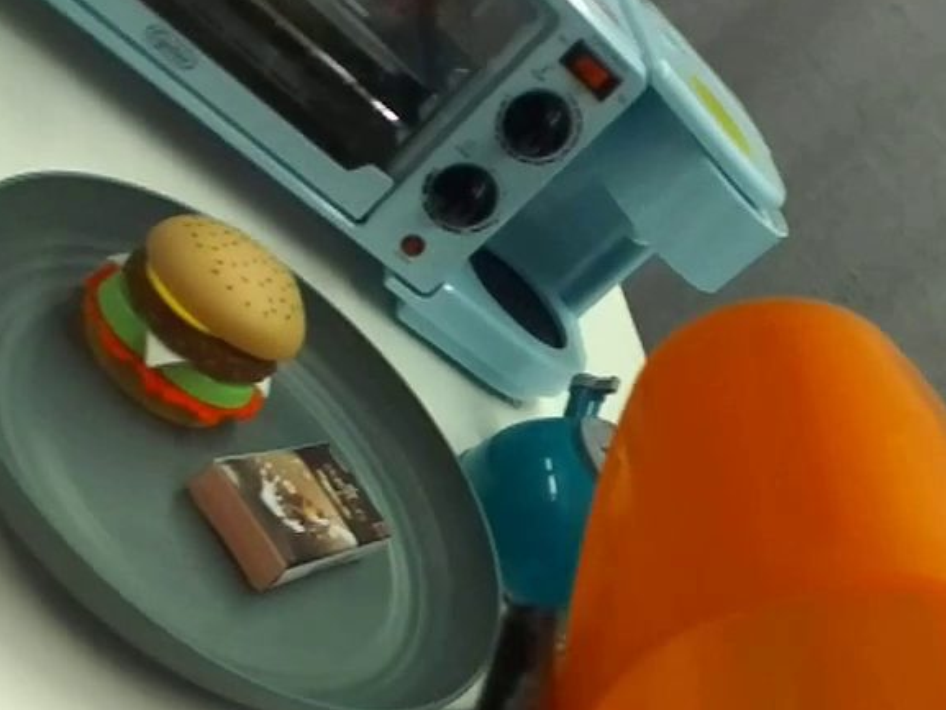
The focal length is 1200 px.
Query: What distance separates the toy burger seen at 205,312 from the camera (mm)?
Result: That's 428 millimetres.
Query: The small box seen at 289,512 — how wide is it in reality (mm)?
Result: Just about 50 millimetres.
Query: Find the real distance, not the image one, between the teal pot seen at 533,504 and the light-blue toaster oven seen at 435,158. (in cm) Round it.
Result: Roughly 18 centimetres in a straight line.
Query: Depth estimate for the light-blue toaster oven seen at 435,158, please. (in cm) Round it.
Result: 61 centimetres, roughly.
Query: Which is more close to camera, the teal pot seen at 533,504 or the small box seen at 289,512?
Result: The small box, by the look of it.
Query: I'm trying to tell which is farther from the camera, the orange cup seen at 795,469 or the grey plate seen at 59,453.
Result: The grey plate is more distant.
